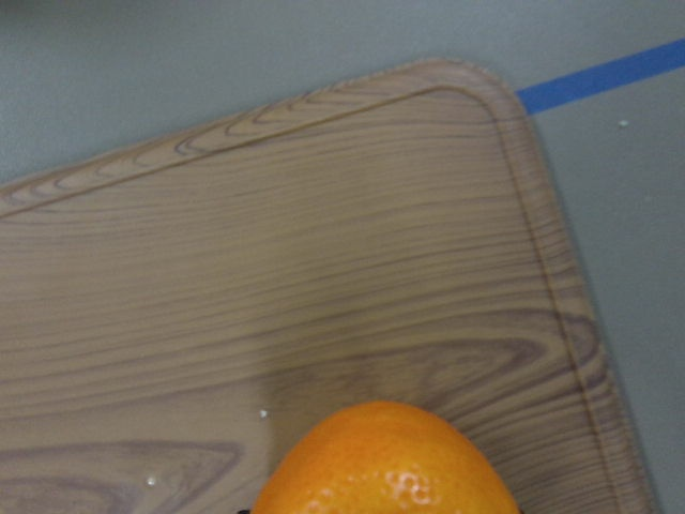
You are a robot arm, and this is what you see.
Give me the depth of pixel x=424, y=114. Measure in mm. Approx. 170 mm.
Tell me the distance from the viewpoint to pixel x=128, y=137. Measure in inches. Approx. 7.1 in.
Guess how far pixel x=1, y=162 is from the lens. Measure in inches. Approx. 7.1 in.
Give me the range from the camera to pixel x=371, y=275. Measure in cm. Approx. 16.6 cm.
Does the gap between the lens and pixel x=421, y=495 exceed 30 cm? No.
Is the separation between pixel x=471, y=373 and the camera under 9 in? Yes.
